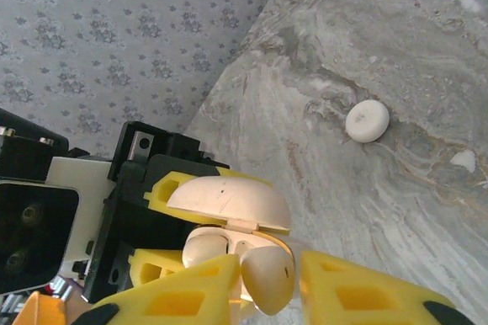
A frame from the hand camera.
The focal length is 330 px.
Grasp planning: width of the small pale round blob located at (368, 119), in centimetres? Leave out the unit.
4.8
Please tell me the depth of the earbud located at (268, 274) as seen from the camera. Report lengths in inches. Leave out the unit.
3.9
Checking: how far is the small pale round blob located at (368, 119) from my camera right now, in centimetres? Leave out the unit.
35.4
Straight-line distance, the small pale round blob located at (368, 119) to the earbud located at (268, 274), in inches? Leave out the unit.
11.2
